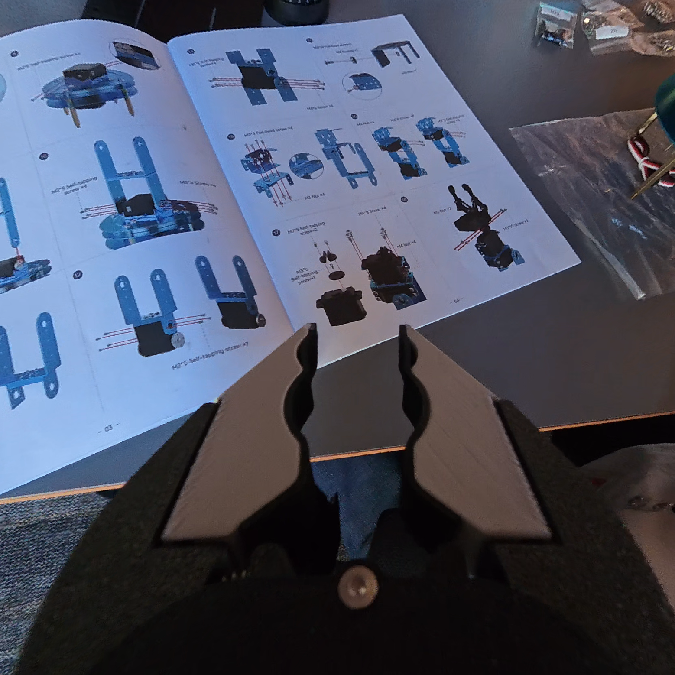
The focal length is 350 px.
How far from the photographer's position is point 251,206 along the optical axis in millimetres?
241

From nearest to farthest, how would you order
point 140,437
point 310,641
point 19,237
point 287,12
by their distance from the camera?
point 310,641 → point 140,437 → point 19,237 → point 287,12

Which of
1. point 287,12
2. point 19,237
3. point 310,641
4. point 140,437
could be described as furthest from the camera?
point 287,12

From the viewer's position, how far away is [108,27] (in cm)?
27.0

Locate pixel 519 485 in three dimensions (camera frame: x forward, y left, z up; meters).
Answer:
(0.066, -0.037, -0.030)

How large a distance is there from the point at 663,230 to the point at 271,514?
1.159ft

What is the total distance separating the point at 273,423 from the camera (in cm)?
8.6

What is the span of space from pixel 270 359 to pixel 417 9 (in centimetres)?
40.2

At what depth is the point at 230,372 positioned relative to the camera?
18.4cm

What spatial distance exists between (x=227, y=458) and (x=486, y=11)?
0.472 metres

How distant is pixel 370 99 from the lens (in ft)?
0.963

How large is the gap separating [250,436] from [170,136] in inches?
9.27

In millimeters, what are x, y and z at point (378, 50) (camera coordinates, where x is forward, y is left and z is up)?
(318, -37, 245)

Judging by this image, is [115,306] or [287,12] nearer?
[115,306]

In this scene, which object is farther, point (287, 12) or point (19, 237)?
point (287, 12)

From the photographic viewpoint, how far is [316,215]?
243mm

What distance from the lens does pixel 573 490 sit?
0.065 meters

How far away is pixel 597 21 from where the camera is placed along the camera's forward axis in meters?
0.359

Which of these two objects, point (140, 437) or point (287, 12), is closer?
point (140, 437)

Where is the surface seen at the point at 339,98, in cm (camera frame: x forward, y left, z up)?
(29.0, -0.3, 18.5)

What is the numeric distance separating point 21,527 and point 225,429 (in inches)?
41.83

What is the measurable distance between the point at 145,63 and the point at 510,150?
275 millimetres

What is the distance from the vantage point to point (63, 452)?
171 mm
